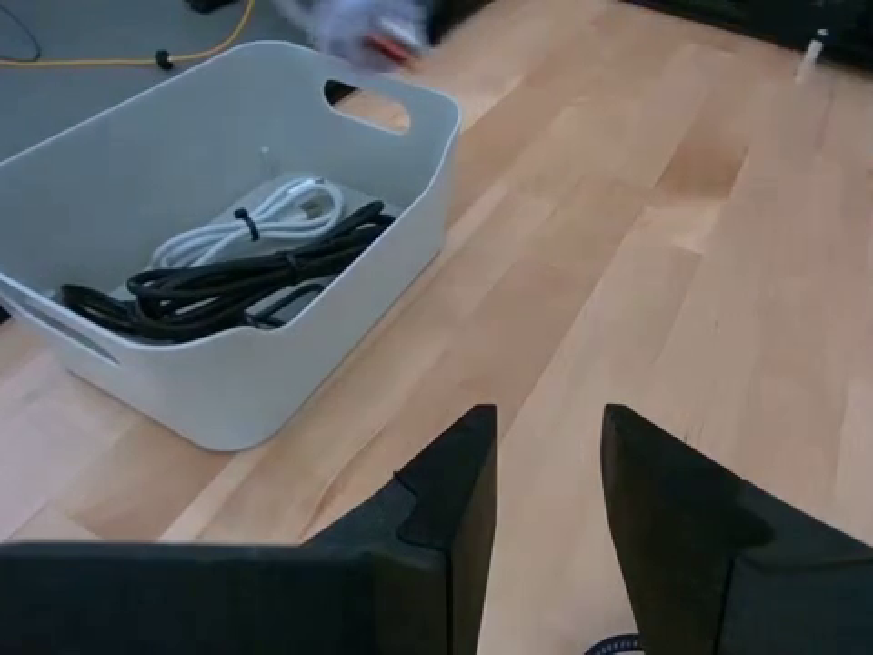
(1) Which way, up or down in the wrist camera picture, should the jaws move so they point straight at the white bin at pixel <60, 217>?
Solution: Up
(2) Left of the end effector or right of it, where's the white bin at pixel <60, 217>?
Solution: Left
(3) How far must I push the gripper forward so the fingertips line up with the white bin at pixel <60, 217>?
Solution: 0.184 m
